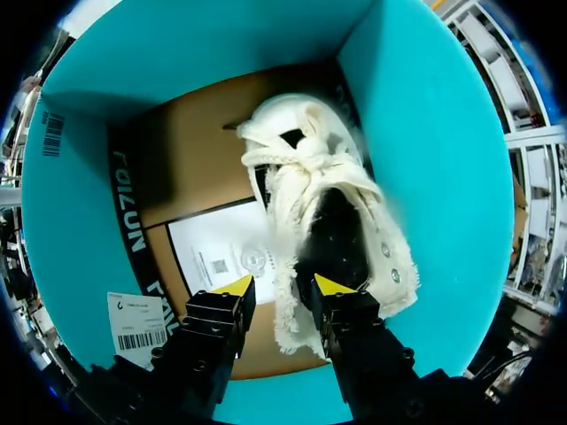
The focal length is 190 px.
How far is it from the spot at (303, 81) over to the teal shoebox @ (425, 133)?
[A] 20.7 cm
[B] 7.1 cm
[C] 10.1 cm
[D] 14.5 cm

[D] 14.5 cm

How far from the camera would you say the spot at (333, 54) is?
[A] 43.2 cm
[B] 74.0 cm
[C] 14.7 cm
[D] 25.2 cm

[C] 14.7 cm

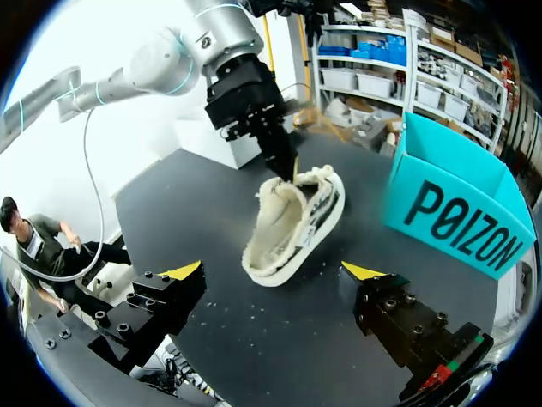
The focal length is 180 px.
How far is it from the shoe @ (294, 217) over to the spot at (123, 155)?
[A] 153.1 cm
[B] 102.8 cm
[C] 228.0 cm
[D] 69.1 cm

[A] 153.1 cm

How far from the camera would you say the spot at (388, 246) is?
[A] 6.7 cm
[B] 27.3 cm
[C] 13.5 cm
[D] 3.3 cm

[B] 27.3 cm

